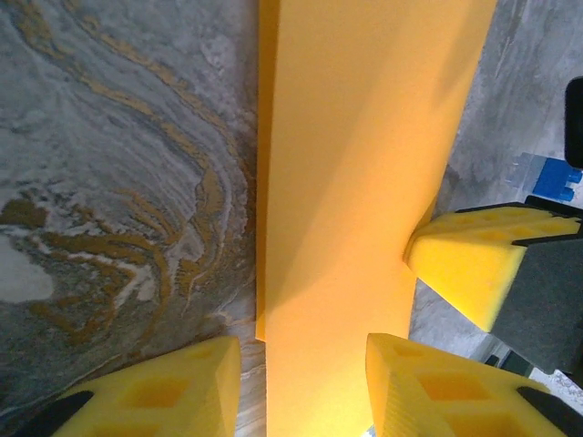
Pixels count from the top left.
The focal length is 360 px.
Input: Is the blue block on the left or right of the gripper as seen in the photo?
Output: right
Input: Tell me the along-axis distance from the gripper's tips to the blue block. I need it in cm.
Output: about 20.8 centimetres
